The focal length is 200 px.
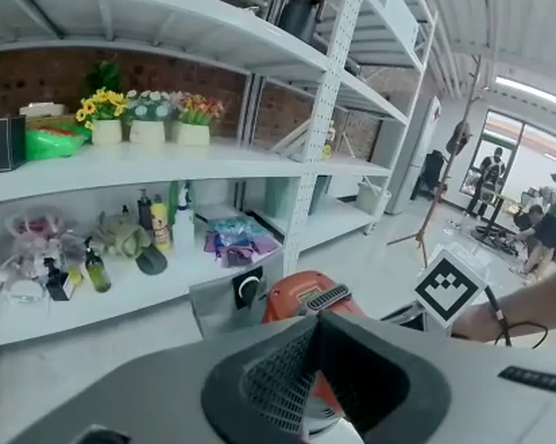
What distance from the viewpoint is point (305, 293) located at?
0.422 metres

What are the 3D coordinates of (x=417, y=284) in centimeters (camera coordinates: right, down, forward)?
(15.8, 7.4, 19.5)

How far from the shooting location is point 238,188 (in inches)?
52.92

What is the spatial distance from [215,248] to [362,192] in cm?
138.3

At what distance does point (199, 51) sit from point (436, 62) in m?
3.763

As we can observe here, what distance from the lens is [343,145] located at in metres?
1.842

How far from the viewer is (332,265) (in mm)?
1258

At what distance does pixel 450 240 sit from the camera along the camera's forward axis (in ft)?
6.252

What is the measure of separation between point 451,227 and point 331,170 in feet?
8.981

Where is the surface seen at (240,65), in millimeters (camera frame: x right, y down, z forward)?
(-223, -815, 922)

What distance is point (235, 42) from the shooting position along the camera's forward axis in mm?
582

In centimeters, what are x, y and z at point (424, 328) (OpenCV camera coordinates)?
(16.4, 12.7, 18.2)

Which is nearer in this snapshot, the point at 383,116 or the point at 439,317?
the point at 439,317

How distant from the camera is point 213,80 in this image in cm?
100.7

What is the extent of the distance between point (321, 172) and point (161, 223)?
72.4cm

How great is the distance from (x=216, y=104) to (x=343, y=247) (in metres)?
1.231

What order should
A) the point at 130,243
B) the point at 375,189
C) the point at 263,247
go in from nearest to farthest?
1. the point at 130,243
2. the point at 263,247
3. the point at 375,189

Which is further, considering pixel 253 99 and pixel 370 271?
pixel 370 271

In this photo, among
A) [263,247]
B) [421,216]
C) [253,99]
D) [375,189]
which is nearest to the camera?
[263,247]

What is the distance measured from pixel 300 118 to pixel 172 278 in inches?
54.98

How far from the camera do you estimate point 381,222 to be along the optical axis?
2.053 m

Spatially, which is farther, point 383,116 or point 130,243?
point 383,116

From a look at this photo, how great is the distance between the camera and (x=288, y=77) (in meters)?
1.011
